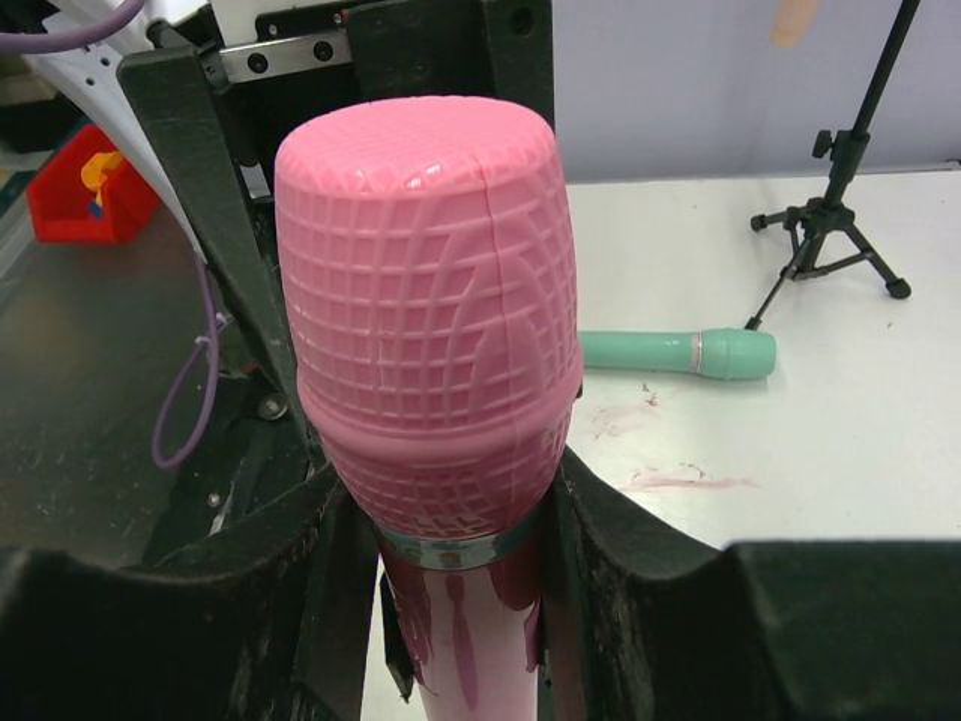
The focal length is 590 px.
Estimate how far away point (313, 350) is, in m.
0.083
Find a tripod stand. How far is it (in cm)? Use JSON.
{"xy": [822, 217], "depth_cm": 50.7}
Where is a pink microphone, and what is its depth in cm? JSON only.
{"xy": [425, 239], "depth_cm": 7.0}
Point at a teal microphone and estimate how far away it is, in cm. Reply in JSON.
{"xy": [726, 353], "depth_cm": 50.5}
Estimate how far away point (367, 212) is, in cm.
6.9
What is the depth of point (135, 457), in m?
0.568
